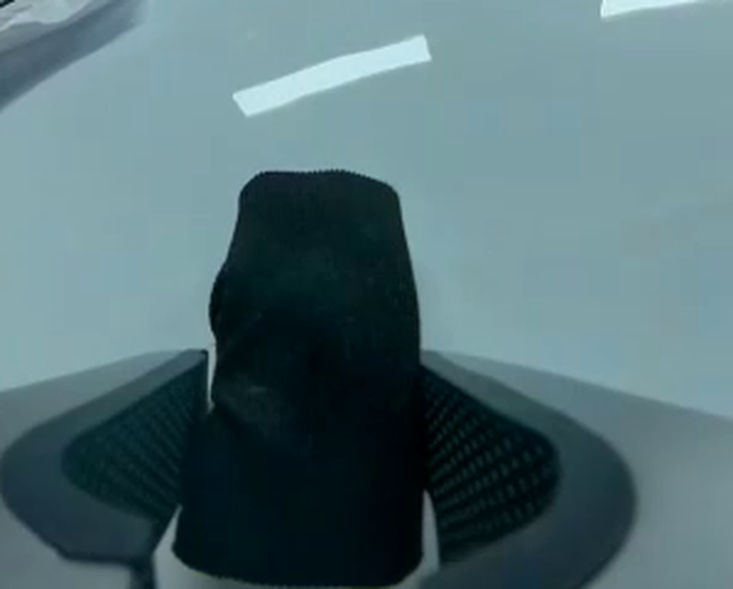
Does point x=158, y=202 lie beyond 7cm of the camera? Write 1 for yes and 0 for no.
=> 1
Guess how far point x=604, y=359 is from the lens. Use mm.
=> about 119mm
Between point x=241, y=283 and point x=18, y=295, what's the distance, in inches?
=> about 6in
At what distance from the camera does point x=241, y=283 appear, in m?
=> about 0.10m
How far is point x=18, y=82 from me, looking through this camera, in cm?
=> about 21cm
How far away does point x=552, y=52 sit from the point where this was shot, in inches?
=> about 6in
